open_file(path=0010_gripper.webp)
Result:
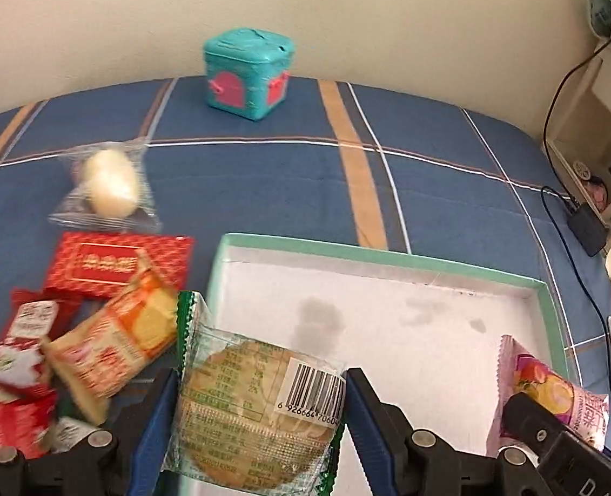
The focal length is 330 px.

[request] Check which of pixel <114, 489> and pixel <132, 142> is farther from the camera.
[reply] Farther: pixel <132, 142>
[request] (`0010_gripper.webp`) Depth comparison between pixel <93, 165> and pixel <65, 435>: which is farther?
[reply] I'd go with pixel <93, 165>.
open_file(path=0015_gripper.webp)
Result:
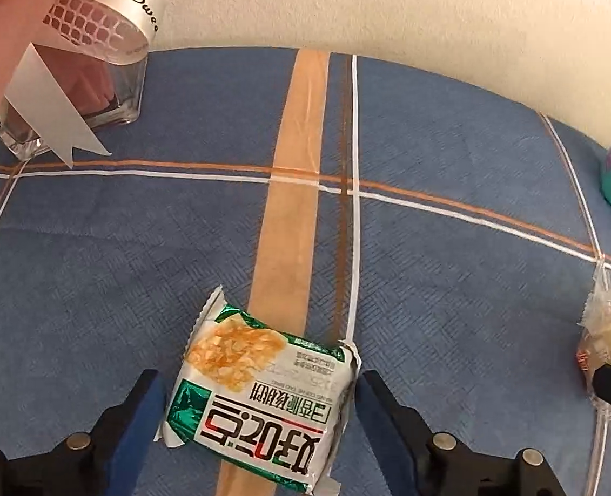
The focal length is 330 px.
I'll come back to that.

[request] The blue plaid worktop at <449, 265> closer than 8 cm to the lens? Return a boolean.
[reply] false
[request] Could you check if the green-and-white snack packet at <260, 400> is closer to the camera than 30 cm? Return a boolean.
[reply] true
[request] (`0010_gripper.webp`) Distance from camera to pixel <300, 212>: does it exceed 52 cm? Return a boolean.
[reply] false
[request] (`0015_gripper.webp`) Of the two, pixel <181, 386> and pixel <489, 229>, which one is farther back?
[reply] Looks like pixel <489, 229>.
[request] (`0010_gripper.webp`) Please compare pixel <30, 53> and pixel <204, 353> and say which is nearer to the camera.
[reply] That's pixel <204, 353>.
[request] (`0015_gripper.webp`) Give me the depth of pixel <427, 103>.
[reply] 21.8 cm or so.
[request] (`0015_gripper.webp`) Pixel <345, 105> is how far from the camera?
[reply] Roughly 20.7 cm from the viewpoint.
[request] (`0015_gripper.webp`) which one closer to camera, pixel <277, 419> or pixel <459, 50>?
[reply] Pixel <277, 419>, I think.
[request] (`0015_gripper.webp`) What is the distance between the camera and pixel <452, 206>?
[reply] Estimated at 17.6 cm.
